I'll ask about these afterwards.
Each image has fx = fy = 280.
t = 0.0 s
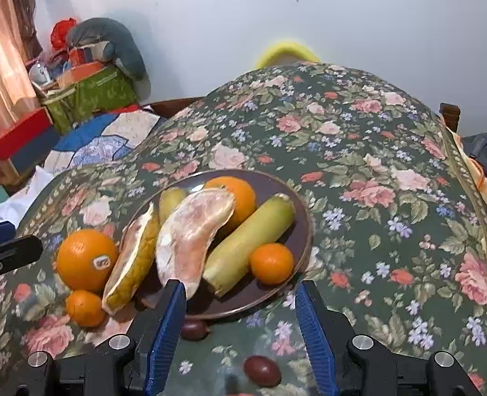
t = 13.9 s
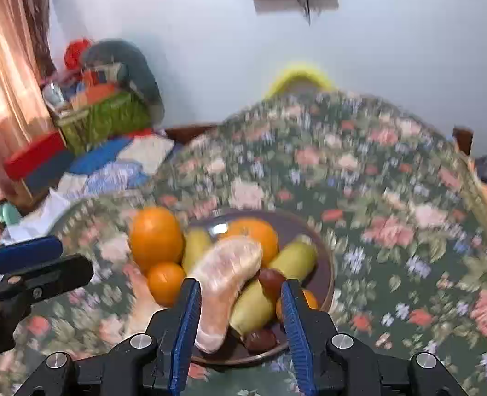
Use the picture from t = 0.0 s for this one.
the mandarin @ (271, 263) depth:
213 millimeters
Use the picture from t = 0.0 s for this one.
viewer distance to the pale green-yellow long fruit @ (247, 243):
236 millimeters
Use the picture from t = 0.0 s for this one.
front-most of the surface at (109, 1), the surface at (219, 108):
The surface at (219, 108)
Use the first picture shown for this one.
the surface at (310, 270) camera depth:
240 millimeters
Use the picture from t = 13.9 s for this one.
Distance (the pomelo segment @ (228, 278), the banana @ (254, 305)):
31 millimeters
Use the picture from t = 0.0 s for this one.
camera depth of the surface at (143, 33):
1470 millimeters
